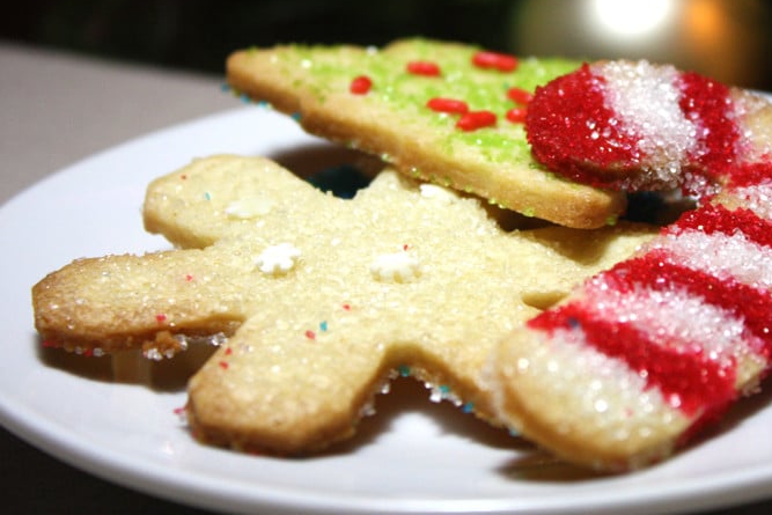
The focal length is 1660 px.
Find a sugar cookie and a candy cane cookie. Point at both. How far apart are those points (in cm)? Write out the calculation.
Sugar cookie: pixel (315, 295), depth ≈ 22.3 cm
Candy cane cookie: pixel (691, 270), depth ≈ 21.6 cm
Gap in the image plane ≈ 5.0 cm
Depth gap = 22.3 - 21.6 = 0.7 cm
Total distance = √(gap in the image plane² + depth gap²) = √(5.0² + 0.7²) = 5.0 cm
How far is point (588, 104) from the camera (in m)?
0.245
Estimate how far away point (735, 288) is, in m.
0.214
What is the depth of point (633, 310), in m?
0.208
